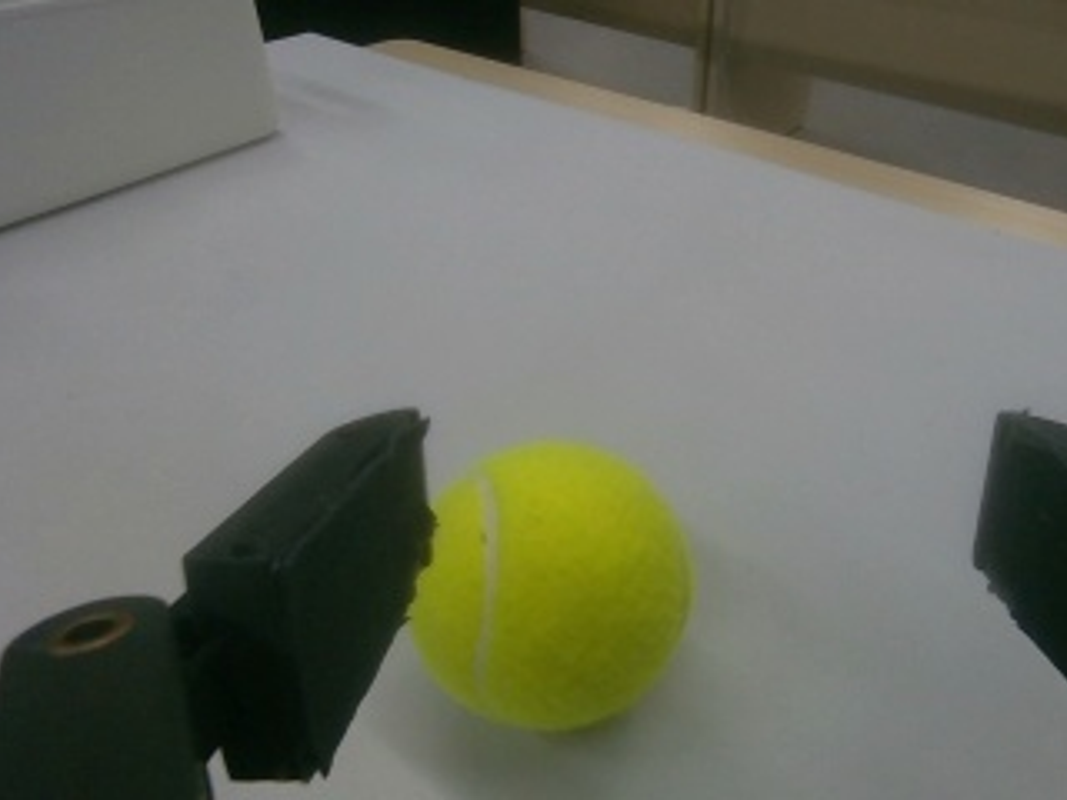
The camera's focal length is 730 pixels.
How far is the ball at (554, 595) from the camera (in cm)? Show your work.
Actual size ≈ 6.3 cm
Endpoints: (522, 724), (591, 449)
Size in the image = √((591 - 522)² + (724 - 449)²) = 284 px
Distance = focal length × actual size / size in the image = 730 × 6.3 / 284 = 16.2 cm
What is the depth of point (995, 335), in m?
0.321
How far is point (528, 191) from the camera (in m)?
0.411
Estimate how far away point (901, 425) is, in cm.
27.5
